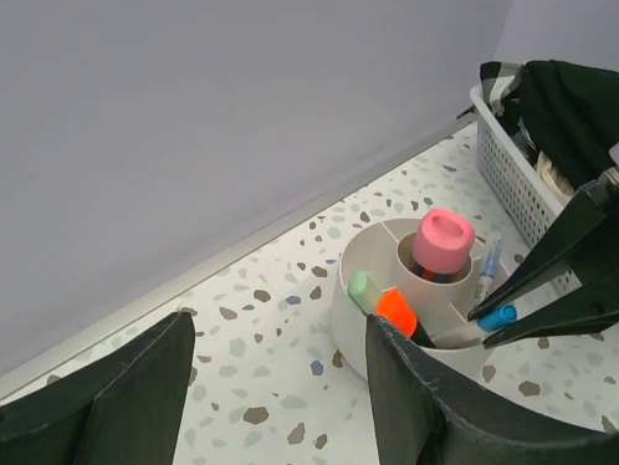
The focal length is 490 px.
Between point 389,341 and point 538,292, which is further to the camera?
point 538,292

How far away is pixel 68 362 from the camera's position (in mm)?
426

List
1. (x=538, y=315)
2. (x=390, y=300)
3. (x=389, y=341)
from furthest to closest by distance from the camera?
1. (x=390, y=300)
2. (x=538, y=315)
3. (x=389, y=341)

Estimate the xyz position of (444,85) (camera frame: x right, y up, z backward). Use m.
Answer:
(0.208, 0.227, -0.753)

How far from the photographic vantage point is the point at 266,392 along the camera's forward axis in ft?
1.378

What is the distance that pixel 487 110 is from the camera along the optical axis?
2.000 ft

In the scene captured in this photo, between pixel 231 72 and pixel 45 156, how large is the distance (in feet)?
0.578

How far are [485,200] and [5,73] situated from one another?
0.550 m

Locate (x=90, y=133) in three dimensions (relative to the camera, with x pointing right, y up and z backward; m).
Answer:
(-0.171, 0.077, -0.376)

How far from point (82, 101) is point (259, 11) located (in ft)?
0.569

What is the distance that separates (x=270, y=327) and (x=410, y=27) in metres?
0.409

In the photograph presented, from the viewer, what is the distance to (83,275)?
445 millimetres

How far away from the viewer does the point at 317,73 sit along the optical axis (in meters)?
0.531

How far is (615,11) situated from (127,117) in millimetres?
666

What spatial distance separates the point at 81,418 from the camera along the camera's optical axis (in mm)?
73

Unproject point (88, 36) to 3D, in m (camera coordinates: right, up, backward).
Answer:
(-0.154, 0.136, -0.337)

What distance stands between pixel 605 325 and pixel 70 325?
0.443 meters

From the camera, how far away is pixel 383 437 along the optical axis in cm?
11.6

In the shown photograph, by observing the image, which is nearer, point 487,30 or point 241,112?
point 241,112

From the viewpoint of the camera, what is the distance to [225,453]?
379mm

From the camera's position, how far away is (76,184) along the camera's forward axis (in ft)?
1.283

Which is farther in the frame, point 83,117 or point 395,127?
point 395,127

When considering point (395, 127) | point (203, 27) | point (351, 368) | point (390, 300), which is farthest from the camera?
point (395, 127)
